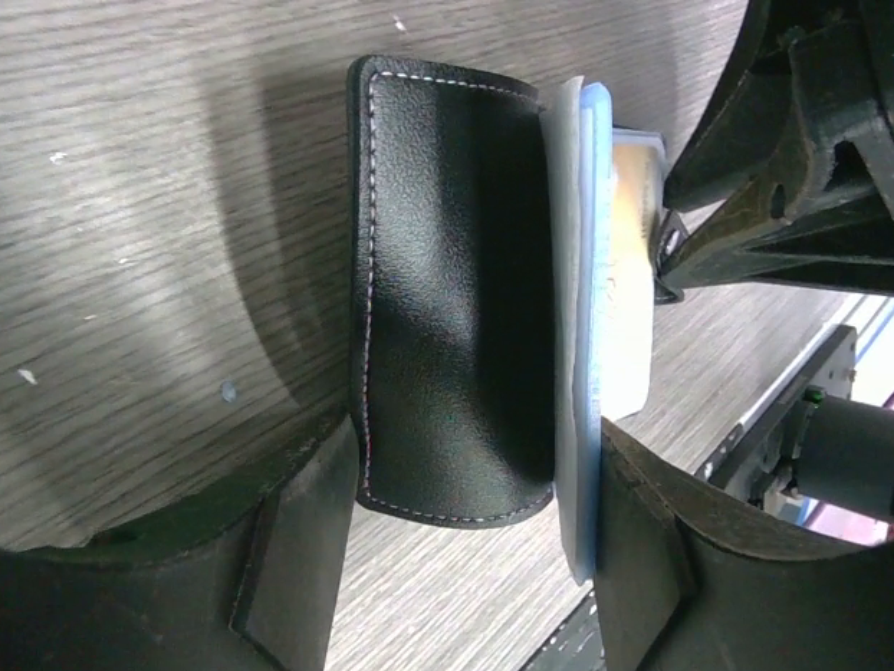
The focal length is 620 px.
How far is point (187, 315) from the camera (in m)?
0.121
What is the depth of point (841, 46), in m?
0.108
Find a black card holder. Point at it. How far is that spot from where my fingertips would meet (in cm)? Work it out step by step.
Where the fingertips would meet: at (465, 423), depth ~ 14.9 cm
Black card holder: at (452, 367), depth ~ 12.6 cm
Ahead = object depth - fingertip depth = 12.6 - 14.9 = -2.3 cm
Right of the fingertips ~ -0.2 cm
Down from the fingertips ~ -1.4 cm
Total distance = sqrt(ahead**2 + right**2 + down**2) = sqrt((-2.3)**2 + (-0.2)**2 + (-1.4)**2) = 2.7 cm
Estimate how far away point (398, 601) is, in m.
0.177
